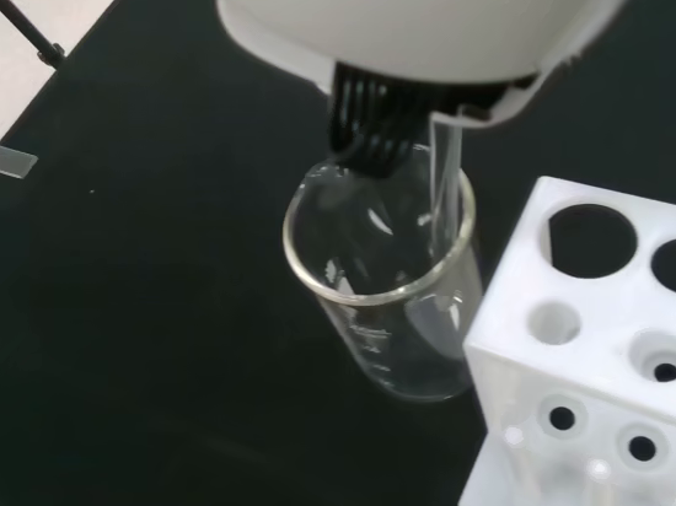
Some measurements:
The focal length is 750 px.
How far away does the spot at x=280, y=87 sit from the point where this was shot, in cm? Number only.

45.4

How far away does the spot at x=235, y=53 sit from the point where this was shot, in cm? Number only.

48.3

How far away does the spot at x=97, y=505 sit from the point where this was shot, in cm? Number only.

33.6

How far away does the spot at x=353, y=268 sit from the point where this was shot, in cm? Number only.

31.4

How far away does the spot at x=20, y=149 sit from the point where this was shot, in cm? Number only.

48.7

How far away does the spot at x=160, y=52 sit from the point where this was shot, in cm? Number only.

50.5

